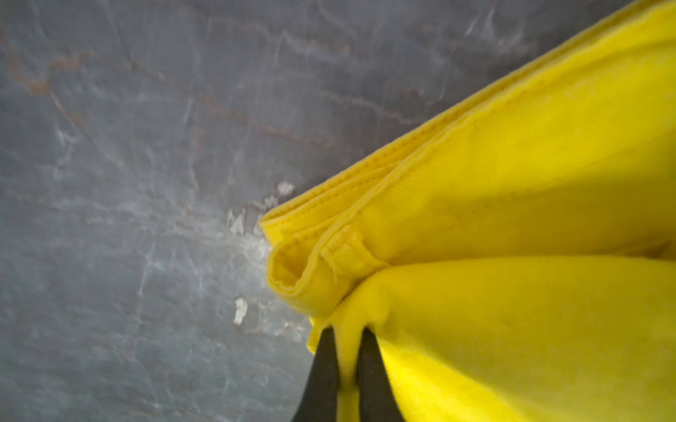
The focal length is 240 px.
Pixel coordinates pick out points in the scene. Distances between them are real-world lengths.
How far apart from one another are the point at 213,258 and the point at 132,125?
0.06 metres

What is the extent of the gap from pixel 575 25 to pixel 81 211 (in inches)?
8.60

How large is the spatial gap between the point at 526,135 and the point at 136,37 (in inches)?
5.79

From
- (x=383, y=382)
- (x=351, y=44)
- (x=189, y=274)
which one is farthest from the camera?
(x=189, y=274)

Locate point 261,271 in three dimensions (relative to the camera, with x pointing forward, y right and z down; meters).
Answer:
(0.118, -0.039, 0.029)

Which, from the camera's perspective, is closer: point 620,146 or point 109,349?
point 620,146

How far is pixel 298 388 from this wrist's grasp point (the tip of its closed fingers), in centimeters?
7.1

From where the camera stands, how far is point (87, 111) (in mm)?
99

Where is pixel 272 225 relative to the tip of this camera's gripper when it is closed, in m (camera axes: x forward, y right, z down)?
(0.012, -0.031, -0.043)

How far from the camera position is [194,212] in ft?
0.36

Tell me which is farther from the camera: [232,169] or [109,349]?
[109,349]

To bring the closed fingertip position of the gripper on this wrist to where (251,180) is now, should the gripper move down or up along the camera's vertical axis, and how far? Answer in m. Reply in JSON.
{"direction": "up", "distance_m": 0.062}

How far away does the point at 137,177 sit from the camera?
106mm

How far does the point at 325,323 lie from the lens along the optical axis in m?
0.09

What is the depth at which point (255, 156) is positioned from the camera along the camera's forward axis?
0.10 metres

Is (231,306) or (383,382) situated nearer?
(383,382)

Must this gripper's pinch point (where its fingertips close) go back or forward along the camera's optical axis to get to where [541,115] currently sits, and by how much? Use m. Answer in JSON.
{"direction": "back", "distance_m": 0.018}

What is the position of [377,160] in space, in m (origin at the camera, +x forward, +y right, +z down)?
(0.099, 0.015, -0.019)

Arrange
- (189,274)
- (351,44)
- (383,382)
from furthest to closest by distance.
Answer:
(189,274) → (351,44) → (383,382)

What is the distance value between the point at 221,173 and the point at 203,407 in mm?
141

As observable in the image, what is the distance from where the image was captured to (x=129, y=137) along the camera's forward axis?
4.00 inches

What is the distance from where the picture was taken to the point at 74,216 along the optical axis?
113mm

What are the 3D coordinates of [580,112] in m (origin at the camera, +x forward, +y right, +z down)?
(0.077, 0.079, -0.029)

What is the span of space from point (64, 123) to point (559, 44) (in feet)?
0.66

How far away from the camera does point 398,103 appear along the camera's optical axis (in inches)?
3.72

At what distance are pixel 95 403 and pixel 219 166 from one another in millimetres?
173

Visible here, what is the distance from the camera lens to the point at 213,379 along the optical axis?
0.14m
